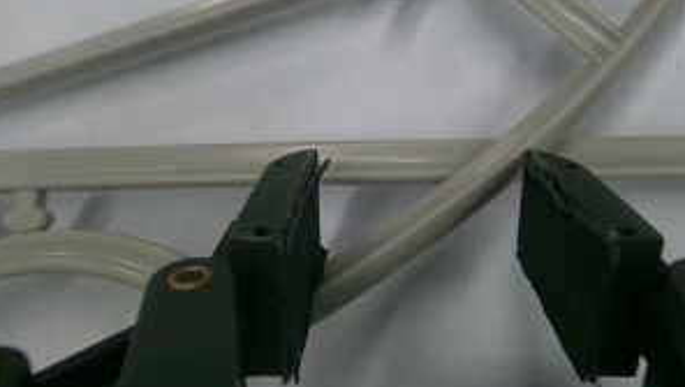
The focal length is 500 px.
**Question:** Tell me the distance from the viewpoint to the point at (477, 72).
**Answer:** It's about 5.4 in away.

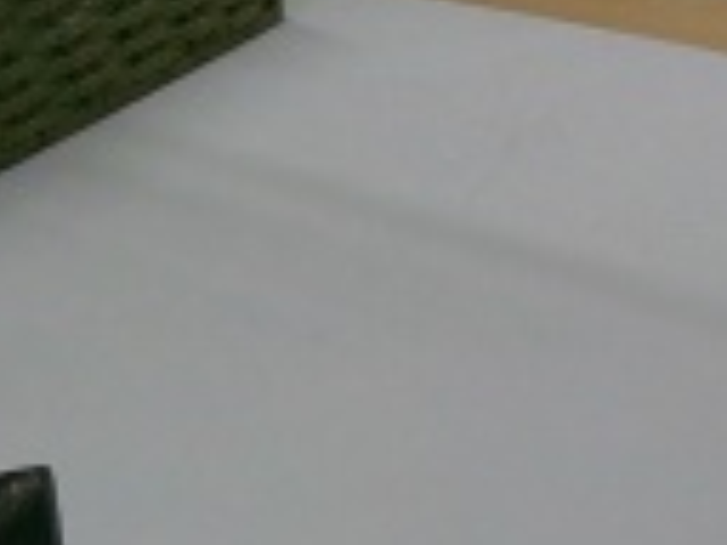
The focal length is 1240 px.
**Question:** Tell me the distance from the viewpoint to the point at (309, 468).
**Answer:** It's about 13.3 in away.

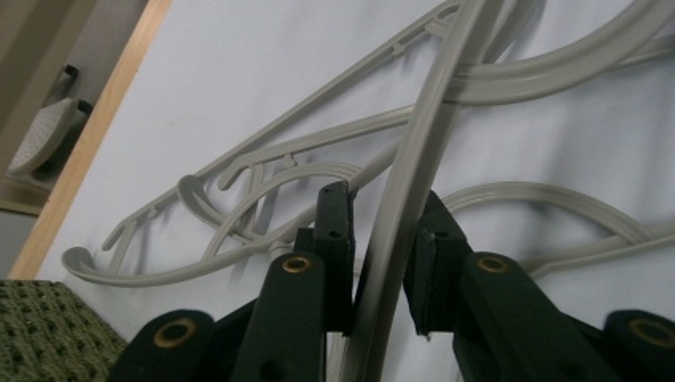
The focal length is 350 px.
**Question:** Tell me the distance from the viewpoint to the point at (77, 336).
**Answer:** It's about 9.7 in away.

